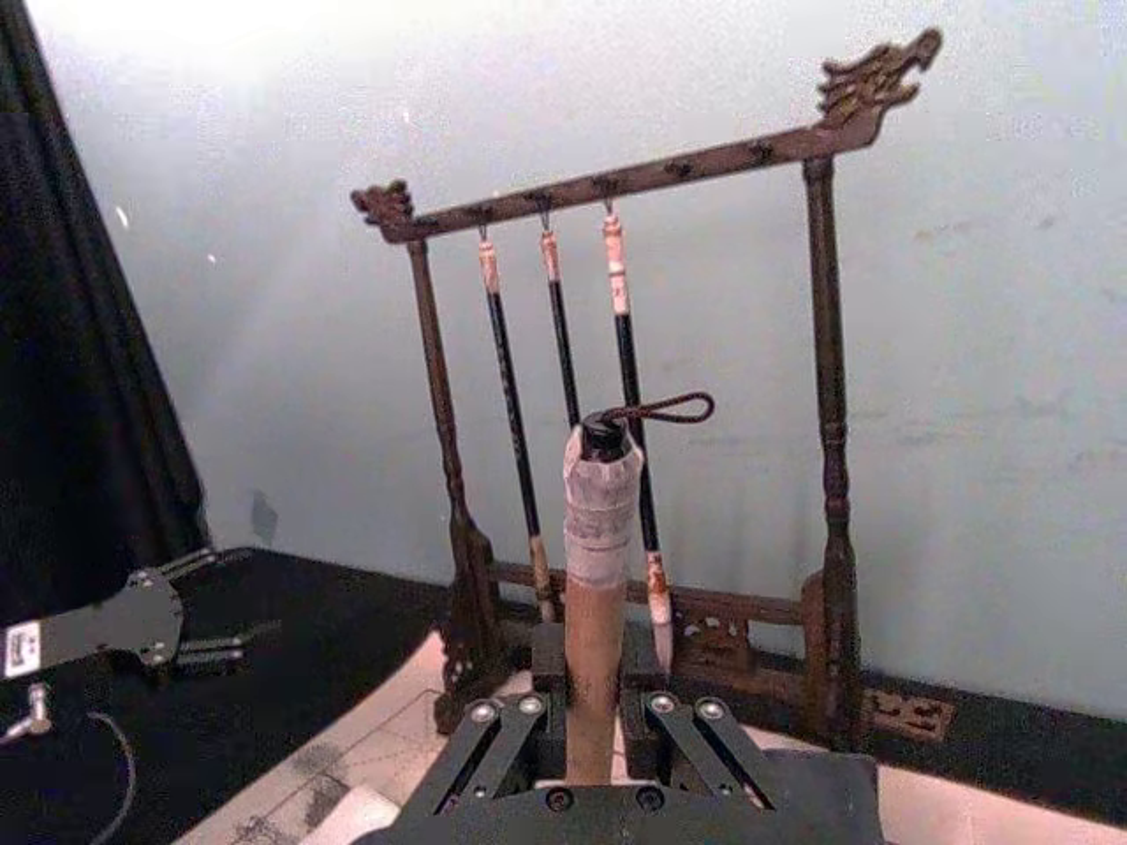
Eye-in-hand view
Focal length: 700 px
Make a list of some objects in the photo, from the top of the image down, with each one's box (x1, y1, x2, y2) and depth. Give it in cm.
- black curtain: [0, 0, 206, 625]; 92.2 cm
- dark wooden brush rack: [352, 30, 942, 750]; 40.7 cm

